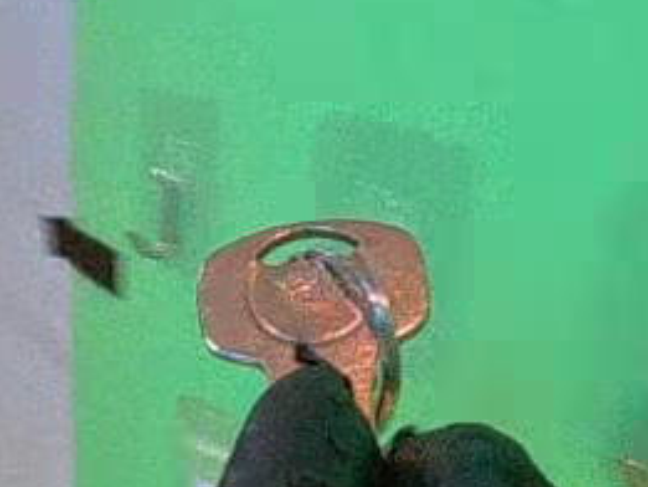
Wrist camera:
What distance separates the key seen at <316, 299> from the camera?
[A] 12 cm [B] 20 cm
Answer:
A
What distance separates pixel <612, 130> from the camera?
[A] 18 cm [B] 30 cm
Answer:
A
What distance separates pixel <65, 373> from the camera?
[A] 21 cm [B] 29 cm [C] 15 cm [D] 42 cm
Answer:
D
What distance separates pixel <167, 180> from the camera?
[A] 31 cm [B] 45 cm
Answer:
A
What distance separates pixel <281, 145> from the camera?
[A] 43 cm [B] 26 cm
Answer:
B
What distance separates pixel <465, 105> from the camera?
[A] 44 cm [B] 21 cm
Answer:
B
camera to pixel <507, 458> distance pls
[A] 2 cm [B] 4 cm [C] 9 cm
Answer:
C
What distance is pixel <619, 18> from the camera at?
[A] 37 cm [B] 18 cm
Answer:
B
